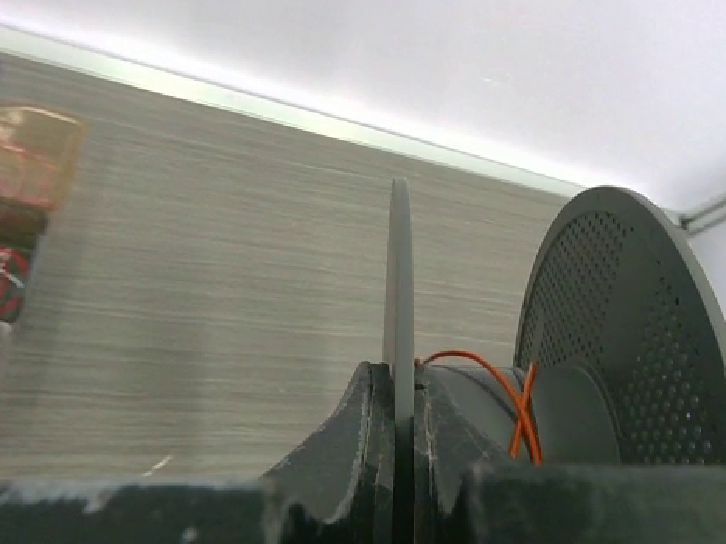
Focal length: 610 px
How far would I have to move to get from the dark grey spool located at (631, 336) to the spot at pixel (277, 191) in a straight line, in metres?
0.467 metres.

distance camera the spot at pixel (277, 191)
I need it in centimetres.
59.0 centimetres.

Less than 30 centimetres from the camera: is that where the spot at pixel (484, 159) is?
No.

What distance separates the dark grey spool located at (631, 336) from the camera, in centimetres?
15.9 centimetres.

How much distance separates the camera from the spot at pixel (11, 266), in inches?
16.5 inches.

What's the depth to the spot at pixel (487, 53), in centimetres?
58.5 centimetres.

